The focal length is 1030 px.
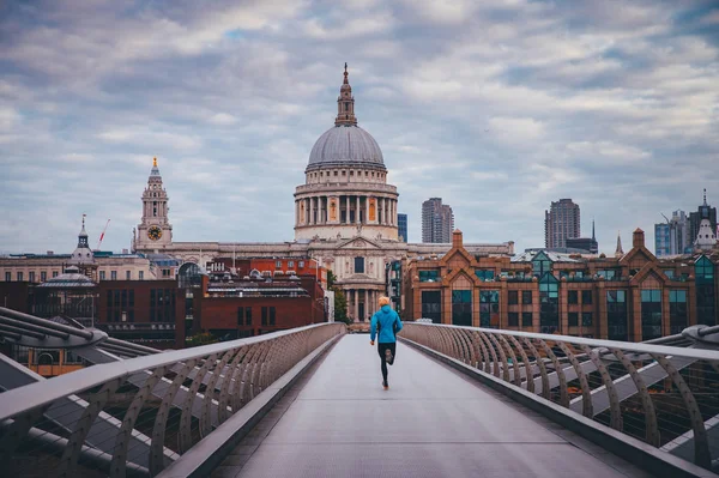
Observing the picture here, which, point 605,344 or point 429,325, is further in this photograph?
point 429,325

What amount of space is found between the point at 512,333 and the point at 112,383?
38.1 feet

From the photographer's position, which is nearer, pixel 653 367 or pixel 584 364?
pixel 653 367

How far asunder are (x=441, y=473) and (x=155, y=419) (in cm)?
295

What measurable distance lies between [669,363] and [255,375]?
8.96 m

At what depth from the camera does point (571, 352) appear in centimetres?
1295

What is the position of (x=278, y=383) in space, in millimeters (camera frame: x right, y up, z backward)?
(-1508, -2703, -19141)

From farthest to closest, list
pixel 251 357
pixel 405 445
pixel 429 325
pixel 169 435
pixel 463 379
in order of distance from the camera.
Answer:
1. pixel 429 325
2. pixel 463 379
3. pixel 251 357
4. pixel 405 445
5. pixel 169 435

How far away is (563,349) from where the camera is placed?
1321cm

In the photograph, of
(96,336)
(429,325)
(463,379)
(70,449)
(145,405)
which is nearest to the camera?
(70,449)

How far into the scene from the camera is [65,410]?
296 inches

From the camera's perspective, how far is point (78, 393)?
22.0 feet

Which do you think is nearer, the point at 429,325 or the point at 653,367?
the point at 653,367

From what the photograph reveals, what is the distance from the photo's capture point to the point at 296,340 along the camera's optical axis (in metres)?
25.9

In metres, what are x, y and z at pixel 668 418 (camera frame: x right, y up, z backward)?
(3.17, -1.85, -10.55)

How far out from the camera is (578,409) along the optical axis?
14.9 meters

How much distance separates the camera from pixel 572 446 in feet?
39.6

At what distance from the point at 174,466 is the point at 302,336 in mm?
18962

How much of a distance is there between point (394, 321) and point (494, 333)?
6.58 ft

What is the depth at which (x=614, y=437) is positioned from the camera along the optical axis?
11.4 meters

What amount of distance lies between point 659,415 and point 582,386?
2.30 metres

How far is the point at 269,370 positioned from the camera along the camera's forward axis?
18828mm

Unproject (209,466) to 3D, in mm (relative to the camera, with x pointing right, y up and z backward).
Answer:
(-1498, -2268, -10227)
